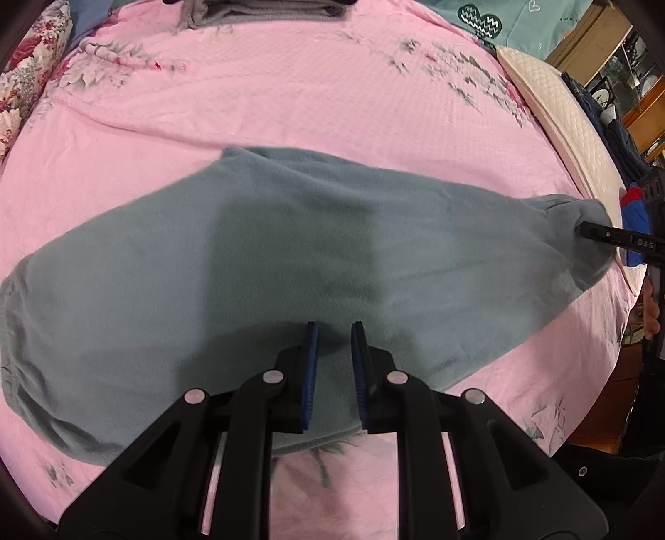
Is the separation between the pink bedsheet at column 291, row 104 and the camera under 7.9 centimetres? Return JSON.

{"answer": false}

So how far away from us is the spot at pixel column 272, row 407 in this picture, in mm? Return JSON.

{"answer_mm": 67}

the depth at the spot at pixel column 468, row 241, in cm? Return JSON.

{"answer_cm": 18.3}

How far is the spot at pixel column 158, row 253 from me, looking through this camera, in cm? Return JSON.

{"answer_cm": 12.3}

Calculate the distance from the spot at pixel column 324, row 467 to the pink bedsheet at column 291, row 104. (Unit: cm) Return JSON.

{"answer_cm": 26.3}

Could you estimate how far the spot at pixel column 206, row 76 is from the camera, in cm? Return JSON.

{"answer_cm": 17.9}

